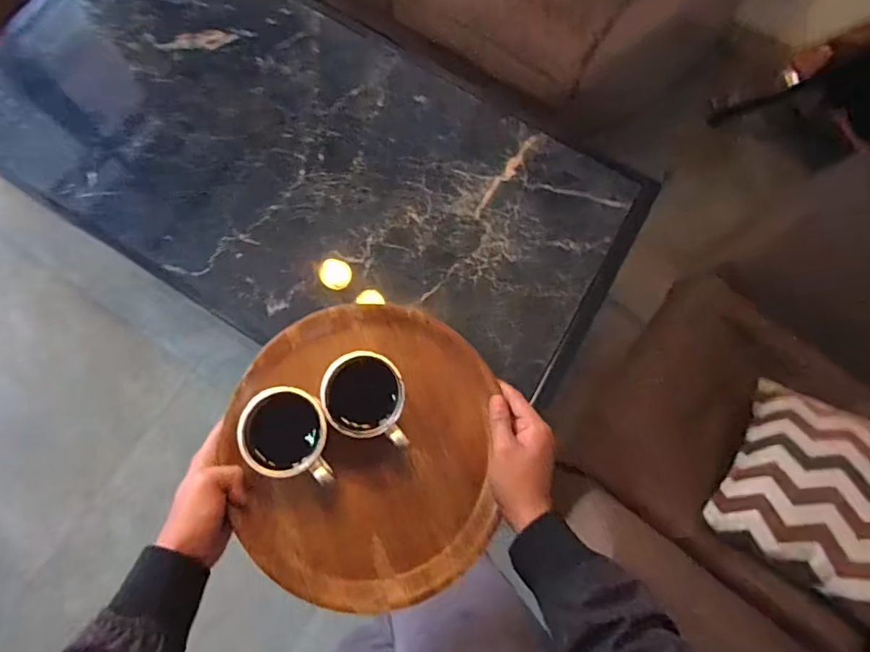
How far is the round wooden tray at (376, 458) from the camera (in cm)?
51.8
